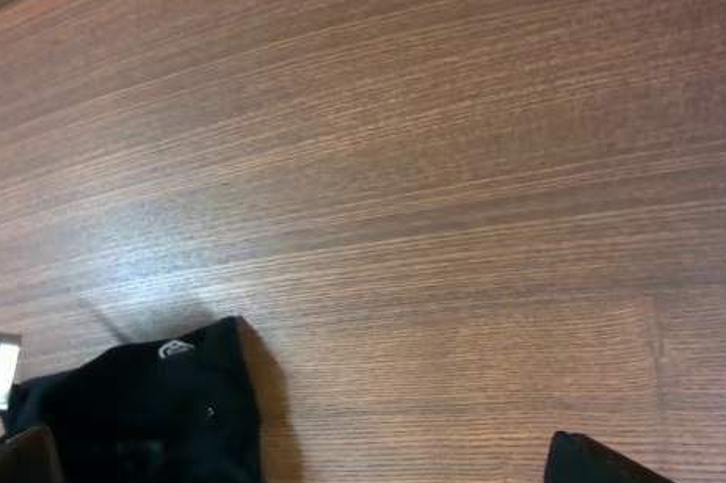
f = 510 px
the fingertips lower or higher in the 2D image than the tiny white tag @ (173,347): Lower.
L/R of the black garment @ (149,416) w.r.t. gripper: Left.
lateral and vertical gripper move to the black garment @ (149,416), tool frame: Left by 10.0 centimetres, down by 13.8 centimetres.
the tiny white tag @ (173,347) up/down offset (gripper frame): Down by 10.4 centimetres.
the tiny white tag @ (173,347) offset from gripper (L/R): Left by 8.8 centimetres.
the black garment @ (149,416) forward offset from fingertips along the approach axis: 17.0 centimetres.
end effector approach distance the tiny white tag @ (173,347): 19.3 centimetres.
